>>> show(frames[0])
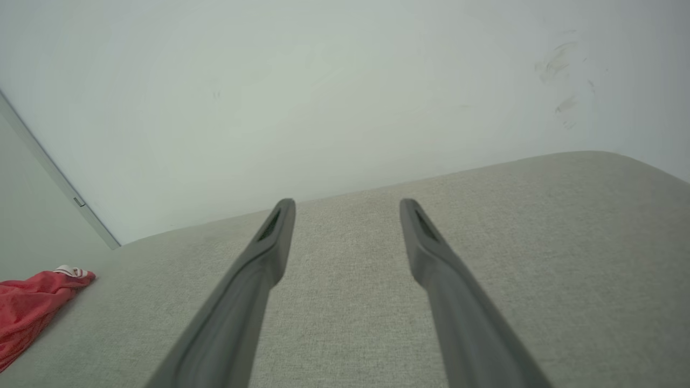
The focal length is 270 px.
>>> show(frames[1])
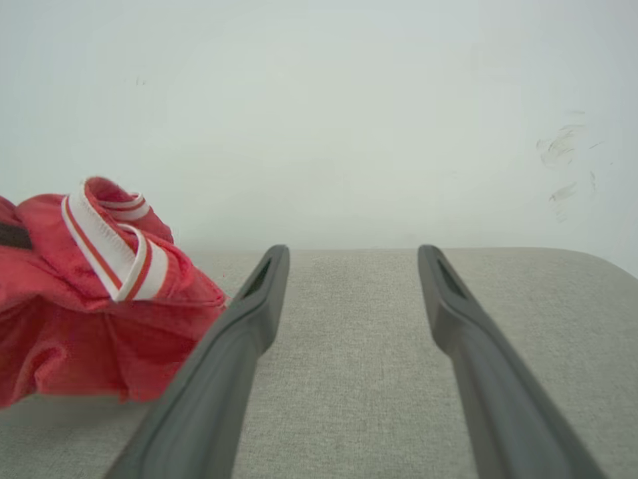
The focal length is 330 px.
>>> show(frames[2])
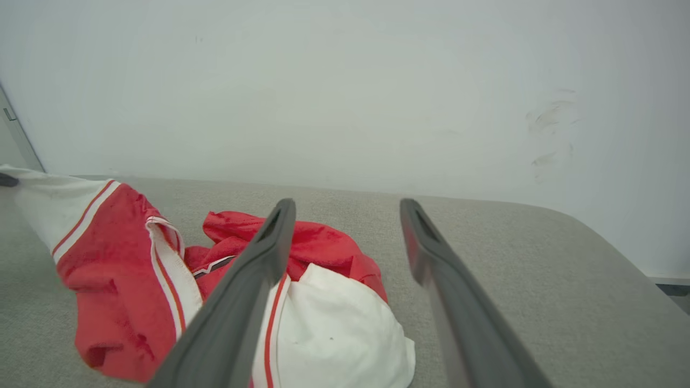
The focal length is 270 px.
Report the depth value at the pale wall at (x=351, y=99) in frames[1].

Around 54.7cm.

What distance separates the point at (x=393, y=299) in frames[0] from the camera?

That's 25.3cm.

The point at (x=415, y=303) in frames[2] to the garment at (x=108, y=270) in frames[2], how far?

About 27.7cm, straight-line.

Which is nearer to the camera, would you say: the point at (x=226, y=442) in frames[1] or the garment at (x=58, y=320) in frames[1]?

The point at (x=226, y=442) in frames[1] is closest.

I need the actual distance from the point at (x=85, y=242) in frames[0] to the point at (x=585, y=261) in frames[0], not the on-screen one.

They're about 125.5cm apart.

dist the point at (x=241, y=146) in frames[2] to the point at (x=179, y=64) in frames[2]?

Looks like 22.3cm.

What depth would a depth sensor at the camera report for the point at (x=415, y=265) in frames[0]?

I'd estimate 8.4cm.

